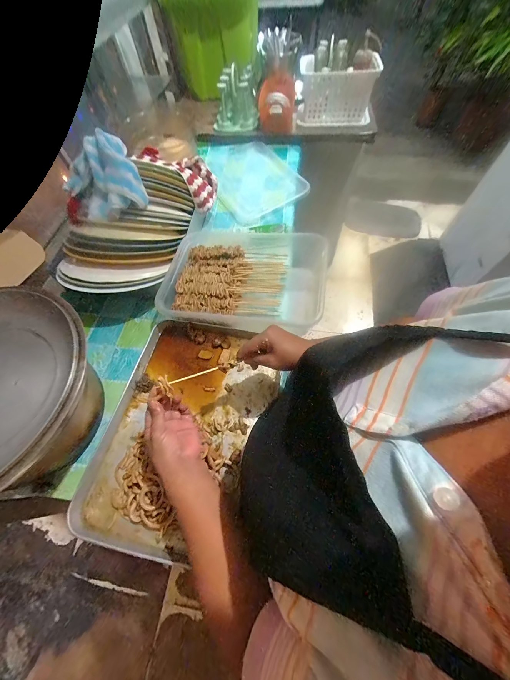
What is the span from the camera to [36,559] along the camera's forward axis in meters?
1.012

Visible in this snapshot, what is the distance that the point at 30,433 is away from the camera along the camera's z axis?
0.349m

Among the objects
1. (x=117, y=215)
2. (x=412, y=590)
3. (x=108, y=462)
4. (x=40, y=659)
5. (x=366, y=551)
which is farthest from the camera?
(x=40, y=659)

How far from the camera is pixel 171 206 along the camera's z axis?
0.623 m

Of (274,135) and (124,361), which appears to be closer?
(124,361)

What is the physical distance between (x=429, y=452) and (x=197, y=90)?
148.5cm

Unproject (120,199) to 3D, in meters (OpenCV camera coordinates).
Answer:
(-0.280, -0.291, 0.520)

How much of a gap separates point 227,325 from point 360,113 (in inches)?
33.93

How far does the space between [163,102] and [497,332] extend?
1742 mm

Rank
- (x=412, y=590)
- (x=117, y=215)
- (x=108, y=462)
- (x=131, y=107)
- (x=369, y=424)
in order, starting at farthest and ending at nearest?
(x=131, y=107) > (x=117, y=215) > (x=108, y=462) > (x=369, y=424) > (x=412, y=590)

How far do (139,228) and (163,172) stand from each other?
158 mm

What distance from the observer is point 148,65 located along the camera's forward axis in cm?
116.3

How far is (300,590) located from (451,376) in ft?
0.580

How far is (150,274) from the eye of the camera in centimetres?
58.9

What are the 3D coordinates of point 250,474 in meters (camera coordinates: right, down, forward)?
(-0.005, 0.145, 0.270)

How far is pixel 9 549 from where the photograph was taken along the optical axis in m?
1.021

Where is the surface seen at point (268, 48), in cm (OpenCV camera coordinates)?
(5.0, -107.3, 92.2)

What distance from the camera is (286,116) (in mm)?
815

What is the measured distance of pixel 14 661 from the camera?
84.3 centimetres

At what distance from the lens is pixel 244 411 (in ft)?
1.610

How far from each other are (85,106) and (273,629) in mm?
1760

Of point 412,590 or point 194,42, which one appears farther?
point 194,42

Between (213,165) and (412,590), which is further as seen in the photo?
(213,165)
